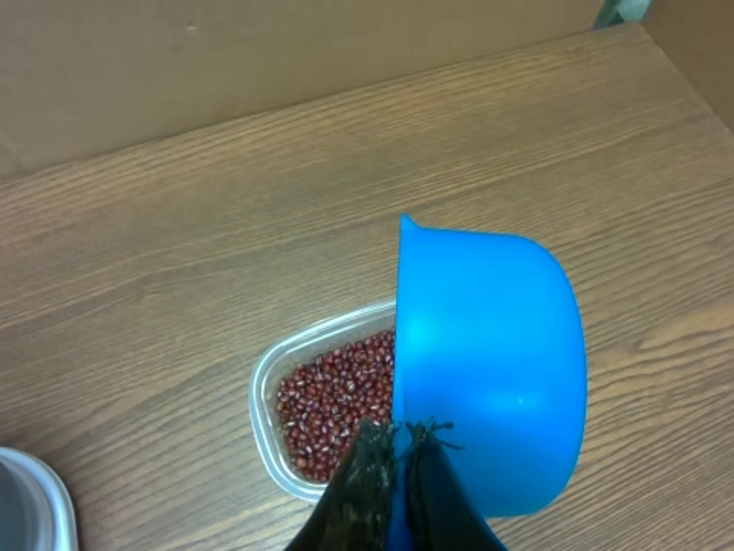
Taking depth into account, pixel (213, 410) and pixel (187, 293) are 11.0 cm apart.
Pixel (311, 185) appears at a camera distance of 50.5 cm.
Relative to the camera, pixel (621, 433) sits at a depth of 39.8 cm.
